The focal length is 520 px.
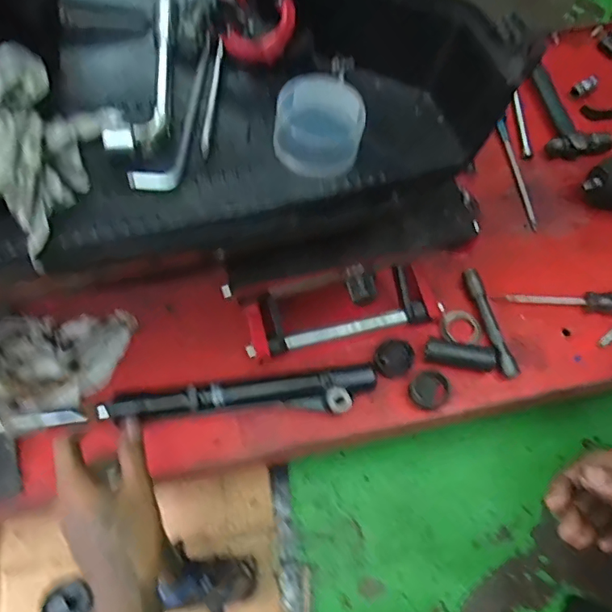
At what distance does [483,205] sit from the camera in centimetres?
73.8

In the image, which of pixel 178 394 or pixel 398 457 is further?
pixel 398 457

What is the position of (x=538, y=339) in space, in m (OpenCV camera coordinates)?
(0.290, 0.042, 0.651)

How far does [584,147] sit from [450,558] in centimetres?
60.0

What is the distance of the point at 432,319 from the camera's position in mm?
633

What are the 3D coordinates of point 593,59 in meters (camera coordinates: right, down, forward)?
(0.482, -0.413, 0.876)

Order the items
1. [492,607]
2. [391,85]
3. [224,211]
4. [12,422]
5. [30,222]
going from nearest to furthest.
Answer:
[30,222], [224,211], [391,85], [12,422], [492,607]

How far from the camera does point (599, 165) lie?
0.695m

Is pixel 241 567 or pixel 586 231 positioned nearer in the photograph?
pixel 241 567

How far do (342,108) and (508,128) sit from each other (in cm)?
53.7

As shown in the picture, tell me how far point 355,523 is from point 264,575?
13.2 centimetres

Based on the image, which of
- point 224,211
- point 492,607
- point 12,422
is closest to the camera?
point 224,211

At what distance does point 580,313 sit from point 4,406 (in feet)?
2.290

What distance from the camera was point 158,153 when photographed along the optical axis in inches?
13.77

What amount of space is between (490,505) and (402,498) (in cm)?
11.9

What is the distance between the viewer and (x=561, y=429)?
73.7cm

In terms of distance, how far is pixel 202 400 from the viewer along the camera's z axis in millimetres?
580

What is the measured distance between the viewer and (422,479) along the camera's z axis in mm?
709

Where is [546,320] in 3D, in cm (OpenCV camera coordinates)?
(30.2, 1.8, 65.9)

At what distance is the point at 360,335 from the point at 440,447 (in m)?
0.218

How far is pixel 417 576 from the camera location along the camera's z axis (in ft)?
2.166

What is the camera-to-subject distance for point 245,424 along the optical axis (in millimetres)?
594

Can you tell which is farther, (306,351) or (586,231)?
(586,231)
